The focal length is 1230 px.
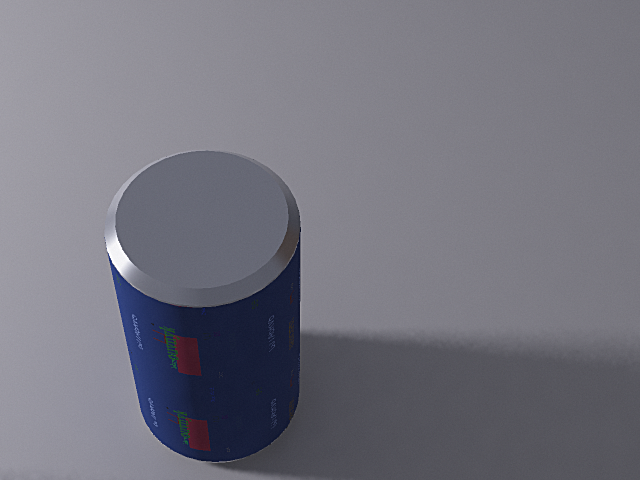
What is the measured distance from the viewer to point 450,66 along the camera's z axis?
0.624 metres

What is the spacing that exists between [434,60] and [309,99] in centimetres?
6.9

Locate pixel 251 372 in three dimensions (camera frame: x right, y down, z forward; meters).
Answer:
(-0.024, 0.047, 0.438)

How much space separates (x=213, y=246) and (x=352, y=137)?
20.3cm

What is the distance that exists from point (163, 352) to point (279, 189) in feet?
0.228

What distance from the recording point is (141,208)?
0.413 m

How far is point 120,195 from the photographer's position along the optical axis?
0.418 m

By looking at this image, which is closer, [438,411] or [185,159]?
[185,159]

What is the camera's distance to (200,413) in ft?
1.492

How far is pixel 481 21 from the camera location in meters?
0.644

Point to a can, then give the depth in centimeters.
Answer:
(209, 300), 39.6 centimeters

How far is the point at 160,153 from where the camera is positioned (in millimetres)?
587

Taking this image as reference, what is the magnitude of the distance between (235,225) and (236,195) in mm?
13

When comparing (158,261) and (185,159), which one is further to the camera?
(185,159)

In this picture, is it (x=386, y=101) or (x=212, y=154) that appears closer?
(x=212, y=154)

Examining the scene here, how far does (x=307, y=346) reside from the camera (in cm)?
52.5

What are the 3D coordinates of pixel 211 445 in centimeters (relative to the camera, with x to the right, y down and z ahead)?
(-4.2, 7.9, 47.5)

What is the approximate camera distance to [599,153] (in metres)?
0.591
